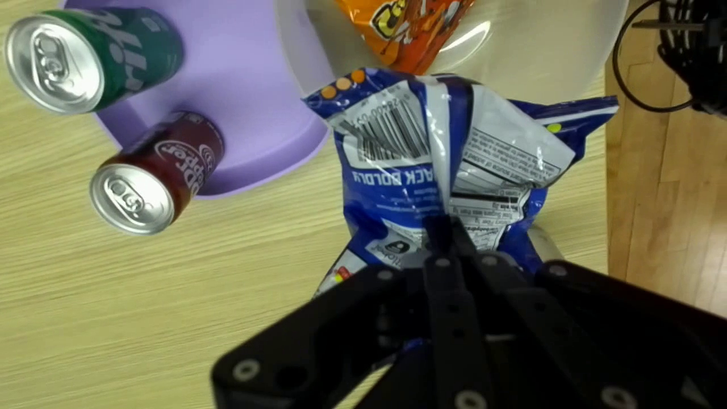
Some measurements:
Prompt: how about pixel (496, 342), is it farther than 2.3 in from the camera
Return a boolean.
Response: True

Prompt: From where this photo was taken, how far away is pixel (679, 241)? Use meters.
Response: I'd say 1.283 m.

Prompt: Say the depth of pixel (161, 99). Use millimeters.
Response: I'd estimate 344 mm.

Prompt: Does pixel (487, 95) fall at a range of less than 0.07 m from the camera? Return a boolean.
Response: False

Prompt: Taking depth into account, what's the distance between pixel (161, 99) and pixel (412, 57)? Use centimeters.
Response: Roughly 21.0 cm.

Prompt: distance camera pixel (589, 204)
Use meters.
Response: About 0.396 m.

